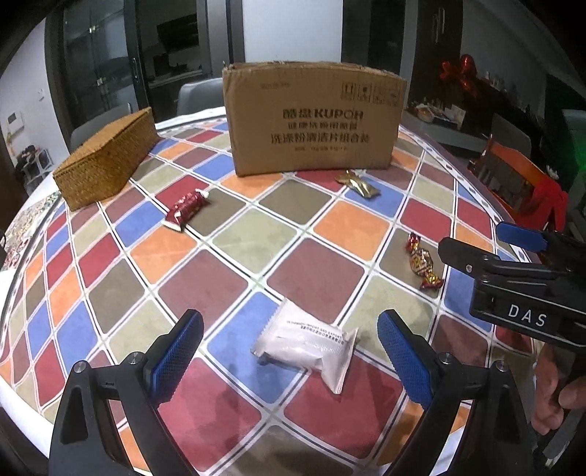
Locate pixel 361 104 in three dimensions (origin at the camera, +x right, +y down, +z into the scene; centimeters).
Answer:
(8.9, -18.2, 23.1)

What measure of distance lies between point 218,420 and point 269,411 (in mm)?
37

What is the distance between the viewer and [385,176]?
30.6 centimetres

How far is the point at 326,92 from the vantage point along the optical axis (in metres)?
0.22

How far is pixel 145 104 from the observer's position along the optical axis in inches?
43.48

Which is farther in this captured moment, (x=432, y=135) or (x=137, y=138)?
(x=432, y=135)

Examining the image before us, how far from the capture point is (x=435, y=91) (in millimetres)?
1704

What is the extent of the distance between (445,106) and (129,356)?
10.109 feet

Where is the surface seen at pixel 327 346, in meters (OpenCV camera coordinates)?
(0.024, 0.062, 0.133)

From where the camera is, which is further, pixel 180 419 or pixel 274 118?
pixel 274 118

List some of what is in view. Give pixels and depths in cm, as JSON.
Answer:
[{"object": "white packet", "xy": [306, 346], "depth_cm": 13.6}, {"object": "woven basket", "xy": [106, 161], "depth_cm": 25.9}, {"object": "gold packet", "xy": [359, 183], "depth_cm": 27.5}, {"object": "cardboard box", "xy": [315, 121], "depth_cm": 24.8}, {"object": "checked tablecloth", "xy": [234, 278], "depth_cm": 19.7}, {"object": "red bar", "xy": [185, 209], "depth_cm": 23.9}]

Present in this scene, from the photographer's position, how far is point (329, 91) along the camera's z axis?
0.22 m

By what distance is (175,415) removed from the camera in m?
0.12

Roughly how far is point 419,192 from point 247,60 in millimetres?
1337

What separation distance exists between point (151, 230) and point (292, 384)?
0.762 ft

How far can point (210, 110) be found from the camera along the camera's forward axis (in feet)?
1.93

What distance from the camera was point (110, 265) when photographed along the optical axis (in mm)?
204

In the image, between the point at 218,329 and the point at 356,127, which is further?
the point at 356,127
